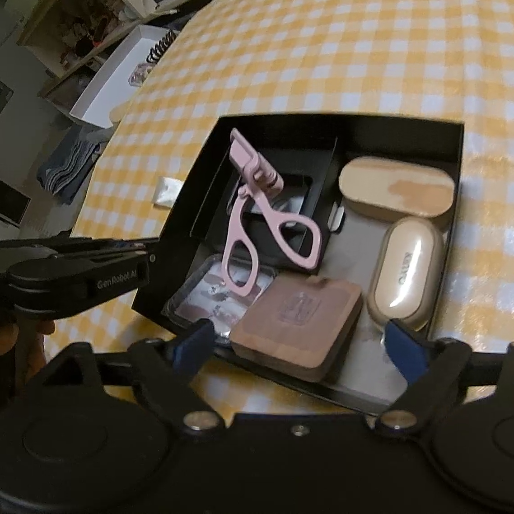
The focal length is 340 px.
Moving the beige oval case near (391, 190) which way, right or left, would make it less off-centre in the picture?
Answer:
Left.
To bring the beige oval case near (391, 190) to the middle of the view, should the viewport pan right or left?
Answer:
Right.
